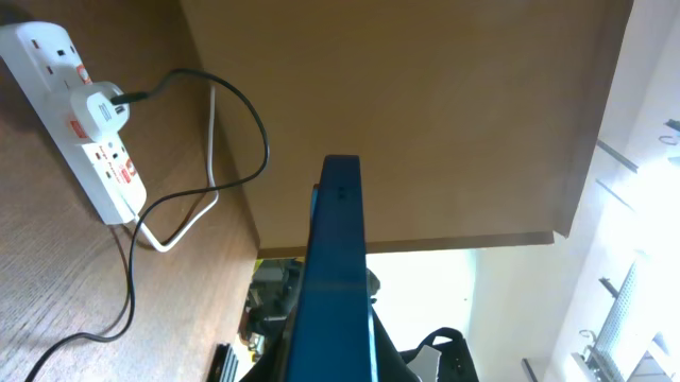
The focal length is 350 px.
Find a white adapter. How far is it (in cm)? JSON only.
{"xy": [83, 121], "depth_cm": 30.5}
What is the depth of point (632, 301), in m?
2.29
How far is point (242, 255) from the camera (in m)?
0.81
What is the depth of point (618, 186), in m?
2.38
